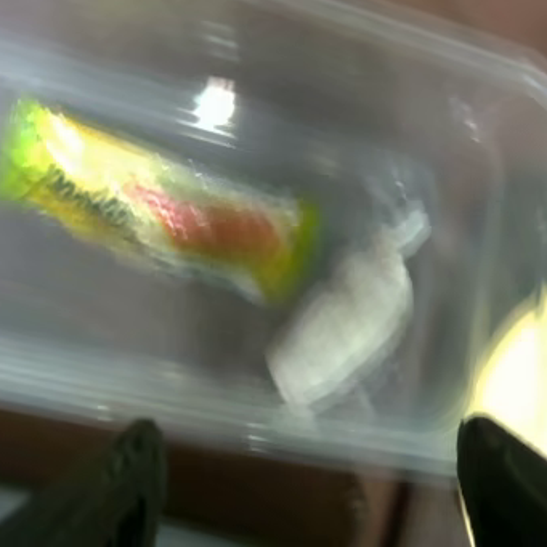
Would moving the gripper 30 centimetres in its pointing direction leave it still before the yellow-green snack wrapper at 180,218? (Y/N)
N
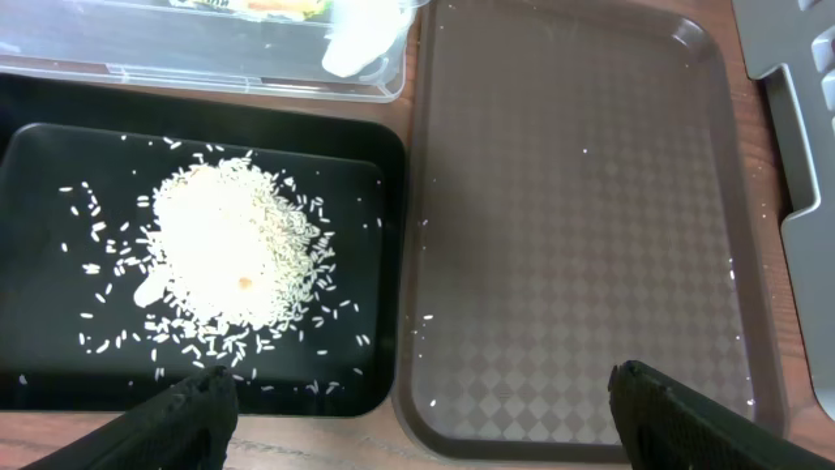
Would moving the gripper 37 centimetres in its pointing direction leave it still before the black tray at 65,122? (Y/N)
N
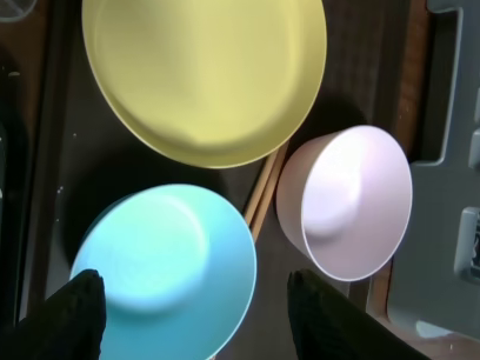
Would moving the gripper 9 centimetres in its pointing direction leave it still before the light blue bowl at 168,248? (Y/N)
Y
